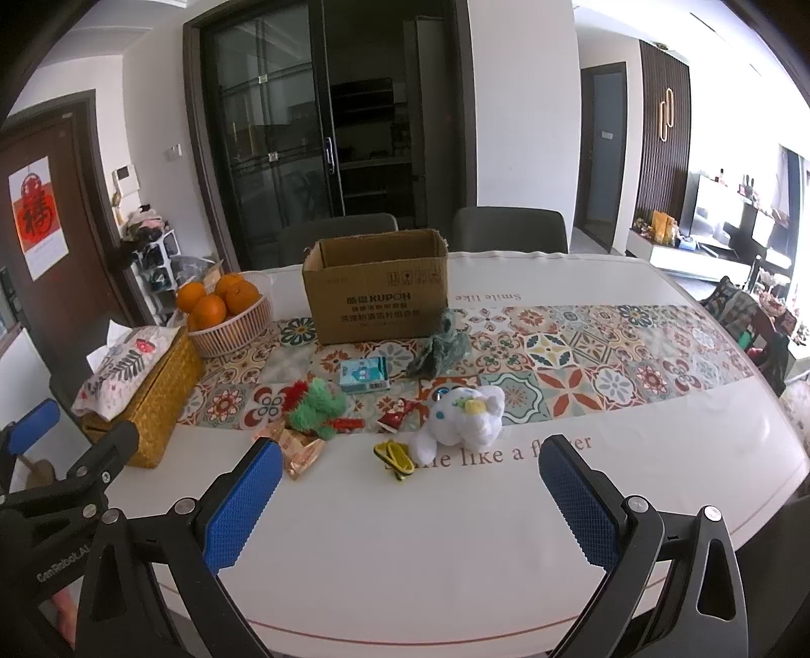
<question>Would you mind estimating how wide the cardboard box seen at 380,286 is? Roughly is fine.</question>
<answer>226 mm.</answer>
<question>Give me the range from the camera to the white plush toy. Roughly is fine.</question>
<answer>348 mm.</answer>
